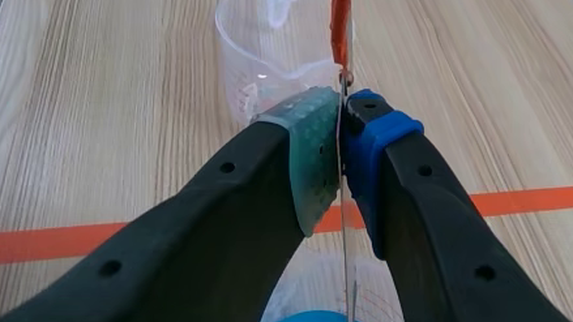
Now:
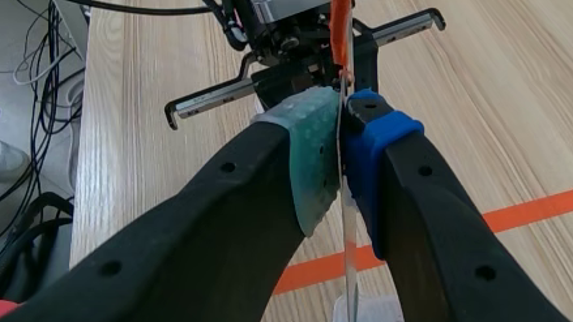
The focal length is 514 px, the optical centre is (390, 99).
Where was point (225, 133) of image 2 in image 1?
[171, 58]
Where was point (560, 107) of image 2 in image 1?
[547, 102]
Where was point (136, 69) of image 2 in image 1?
out of view
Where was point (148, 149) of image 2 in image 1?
[75, 57]
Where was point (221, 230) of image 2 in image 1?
on the gripper
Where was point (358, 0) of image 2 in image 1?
out of view
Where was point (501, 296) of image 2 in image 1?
on the gripper
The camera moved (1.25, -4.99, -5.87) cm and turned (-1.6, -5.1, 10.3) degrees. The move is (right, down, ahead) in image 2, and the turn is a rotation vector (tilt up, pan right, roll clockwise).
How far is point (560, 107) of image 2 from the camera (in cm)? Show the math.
Same point in image 1: (547, 102)
Lens distortion: small
Without the rotation = (547, 102) rotated by (1.6, 5.1, -10.3) degrees = (595, 54)
Shift in y = 54 − 107 = -53 px
Pixels from centre = 54 − 99 = -45 px
Depth = (focal length × move down − pixels from centre × move ahead) ÷ shift = (514 × (-4.99) − (-45) × (-5.87)) ÷ (-53) = (-2564.86 − 264.15) ÷ (-53) = -2829.01 ÷ (-53) = 53.4 cm
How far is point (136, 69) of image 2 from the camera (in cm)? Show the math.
Same point in image 1: out of view, so can't triangulate
Estimated depth ≈ 54.3 cm
